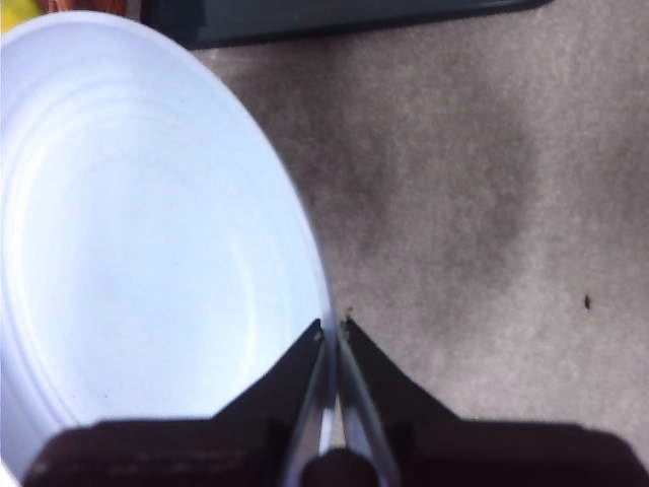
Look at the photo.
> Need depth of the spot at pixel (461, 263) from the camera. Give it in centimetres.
21.2
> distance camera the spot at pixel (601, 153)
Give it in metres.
0.187
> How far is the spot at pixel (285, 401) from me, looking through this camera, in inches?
3.4
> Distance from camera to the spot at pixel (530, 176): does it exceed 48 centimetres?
No
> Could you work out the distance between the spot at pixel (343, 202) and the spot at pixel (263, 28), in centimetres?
11.3
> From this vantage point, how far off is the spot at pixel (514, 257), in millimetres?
201
